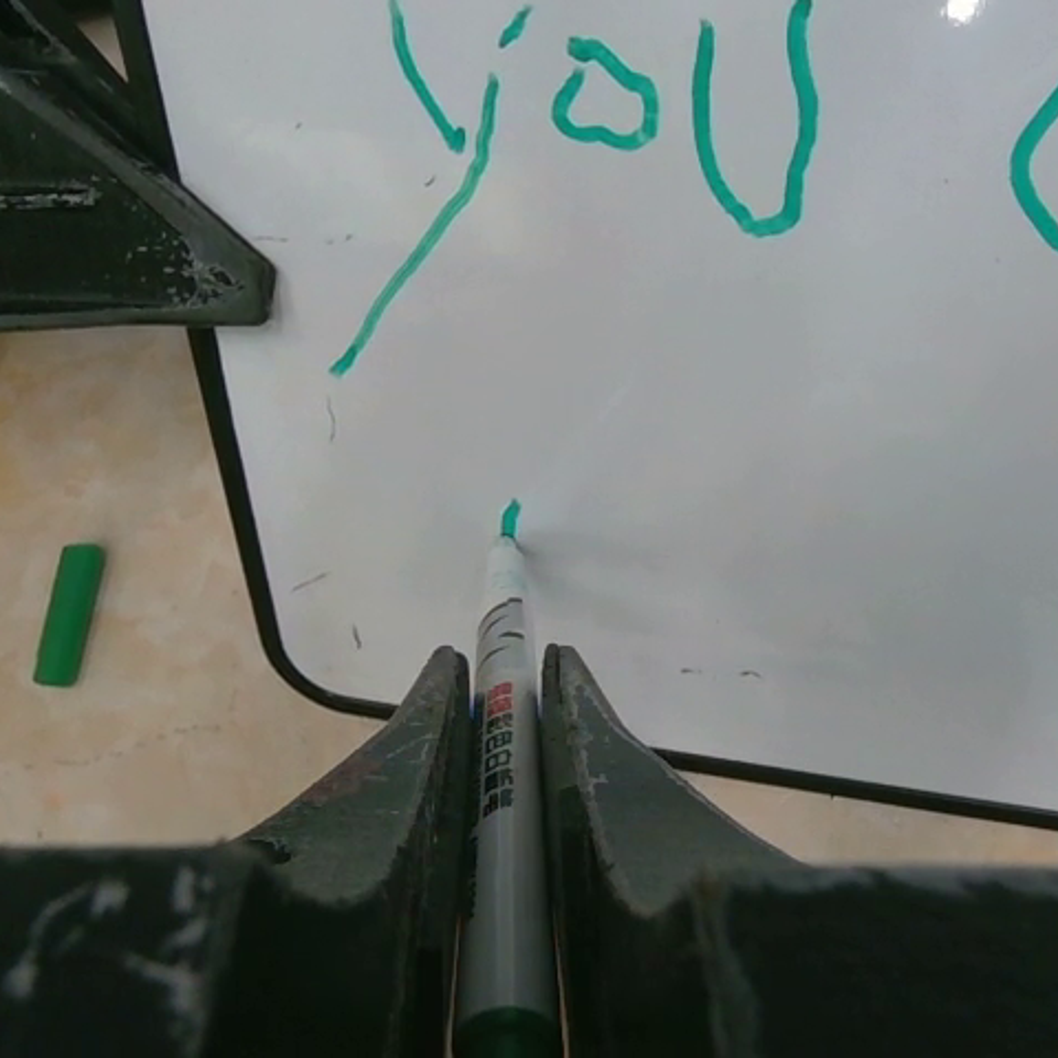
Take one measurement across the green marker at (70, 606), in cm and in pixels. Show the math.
Physical size ≈ 4.3 cm
Endpoints: (52, 687), (86, 543)
Size in pixels = √((86 − 52)² + (687 − 543)²) = 148 px
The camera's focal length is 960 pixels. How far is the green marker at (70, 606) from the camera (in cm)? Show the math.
Depth = focal length × physical size / size in pixels = 960 × 4.3 / 148 = 27.9 cm
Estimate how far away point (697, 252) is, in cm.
16.3
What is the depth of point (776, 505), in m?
0.185
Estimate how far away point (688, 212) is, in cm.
16.0
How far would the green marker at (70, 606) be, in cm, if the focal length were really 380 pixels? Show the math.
Depth = focal length × physical size / size in pixels = 380 × 4.3 / 148 = 11.0 cm
